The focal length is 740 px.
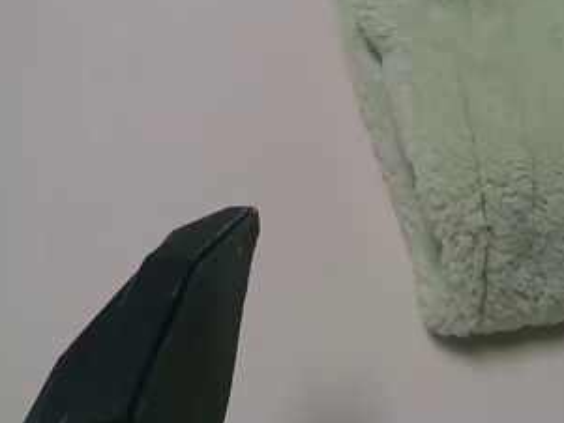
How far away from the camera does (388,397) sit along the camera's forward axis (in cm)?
18.1

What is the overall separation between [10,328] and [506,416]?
124 mm

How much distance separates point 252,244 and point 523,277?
0.240ft

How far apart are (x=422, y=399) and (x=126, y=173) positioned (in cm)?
10.5

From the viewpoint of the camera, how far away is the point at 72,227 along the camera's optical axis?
20.9 centimetres

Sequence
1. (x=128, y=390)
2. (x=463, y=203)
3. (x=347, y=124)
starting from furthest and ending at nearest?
(x=347, y=124)
(x=463, y=203)
(x=128, y=390)

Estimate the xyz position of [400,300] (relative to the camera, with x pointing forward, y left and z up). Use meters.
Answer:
(0.195, -0.032, -0.024)

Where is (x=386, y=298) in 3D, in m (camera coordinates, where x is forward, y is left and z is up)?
(0.196, -0.028, -0.023)

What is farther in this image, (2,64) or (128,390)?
(2,64)

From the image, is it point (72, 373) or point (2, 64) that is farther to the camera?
point (2, 64)

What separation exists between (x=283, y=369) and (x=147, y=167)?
74mm

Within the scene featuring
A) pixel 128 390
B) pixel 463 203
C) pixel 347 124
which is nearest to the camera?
pixel 128 390

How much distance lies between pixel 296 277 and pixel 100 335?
11.3cm

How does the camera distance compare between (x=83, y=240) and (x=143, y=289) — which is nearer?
(x=143, y=289)

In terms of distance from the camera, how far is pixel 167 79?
24.0 centimetres

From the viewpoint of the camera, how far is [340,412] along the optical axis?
0.179 m

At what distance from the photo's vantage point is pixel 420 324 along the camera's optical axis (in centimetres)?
19.1

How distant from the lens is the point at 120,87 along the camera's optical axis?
0.782 ft

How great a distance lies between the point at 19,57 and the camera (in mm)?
245

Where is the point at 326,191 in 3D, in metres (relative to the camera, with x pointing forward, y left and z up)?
(0.216, -0.014, 0.006)

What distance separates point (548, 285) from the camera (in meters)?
0.166

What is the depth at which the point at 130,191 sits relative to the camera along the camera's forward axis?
216mm

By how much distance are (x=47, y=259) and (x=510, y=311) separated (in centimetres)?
12.0
